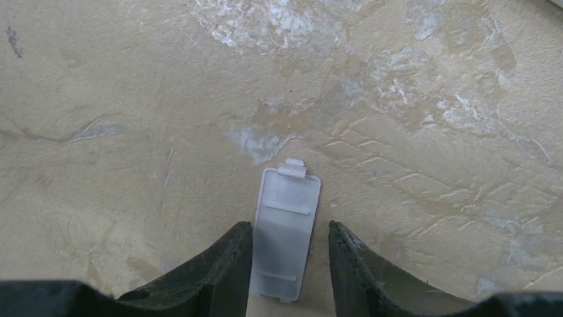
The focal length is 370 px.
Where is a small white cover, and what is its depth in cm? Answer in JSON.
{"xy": [289, 192], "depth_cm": 15.0}
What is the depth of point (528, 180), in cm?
14.0
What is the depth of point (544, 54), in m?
0.13
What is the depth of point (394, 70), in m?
0.14
